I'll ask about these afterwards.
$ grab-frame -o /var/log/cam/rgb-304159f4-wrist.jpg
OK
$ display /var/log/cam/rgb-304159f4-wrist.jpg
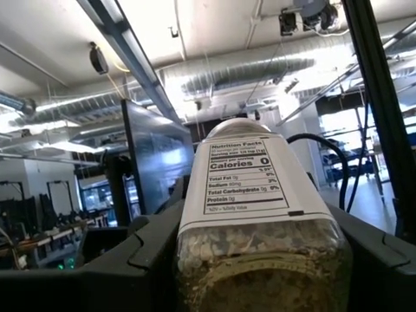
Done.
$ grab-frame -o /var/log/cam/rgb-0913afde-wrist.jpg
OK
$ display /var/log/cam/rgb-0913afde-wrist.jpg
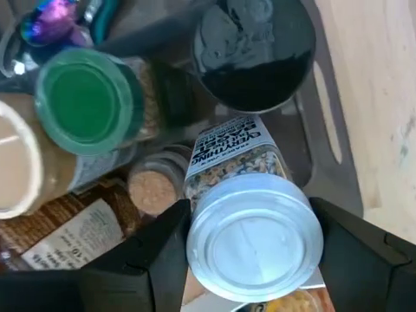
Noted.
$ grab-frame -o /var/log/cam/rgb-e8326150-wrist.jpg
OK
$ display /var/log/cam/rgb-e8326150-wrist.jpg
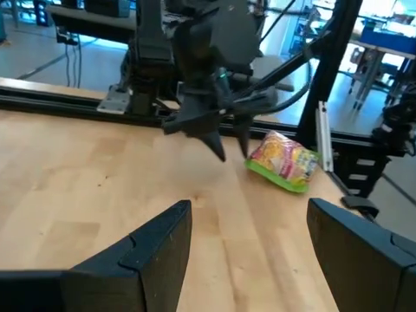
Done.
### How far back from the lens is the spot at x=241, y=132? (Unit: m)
about 0.41 m

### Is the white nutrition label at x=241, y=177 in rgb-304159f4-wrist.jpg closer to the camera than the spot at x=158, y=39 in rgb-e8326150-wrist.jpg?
yes

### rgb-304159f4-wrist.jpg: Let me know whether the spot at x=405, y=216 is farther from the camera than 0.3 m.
yes

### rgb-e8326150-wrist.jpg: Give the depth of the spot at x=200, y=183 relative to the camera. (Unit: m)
about 0.42 m

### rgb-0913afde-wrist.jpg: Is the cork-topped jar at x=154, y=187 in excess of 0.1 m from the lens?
yes

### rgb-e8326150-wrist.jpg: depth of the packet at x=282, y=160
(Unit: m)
about 0.46 m

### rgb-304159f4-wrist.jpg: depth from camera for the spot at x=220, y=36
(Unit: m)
about 3.43 m

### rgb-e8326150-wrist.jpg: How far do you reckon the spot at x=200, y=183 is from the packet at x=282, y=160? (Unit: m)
about 0.14 m

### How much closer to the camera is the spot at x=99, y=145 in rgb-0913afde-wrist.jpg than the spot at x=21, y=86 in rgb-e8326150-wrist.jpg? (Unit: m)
0.50 m

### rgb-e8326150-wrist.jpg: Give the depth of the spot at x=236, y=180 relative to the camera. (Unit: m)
about 0.45 m

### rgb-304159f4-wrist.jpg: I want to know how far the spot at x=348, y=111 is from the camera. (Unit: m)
about 5.46 m

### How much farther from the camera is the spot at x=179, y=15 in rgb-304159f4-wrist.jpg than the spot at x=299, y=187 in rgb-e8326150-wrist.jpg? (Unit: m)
2.47 m

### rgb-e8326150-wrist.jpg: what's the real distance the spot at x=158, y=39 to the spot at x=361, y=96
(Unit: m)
about 4.34 m

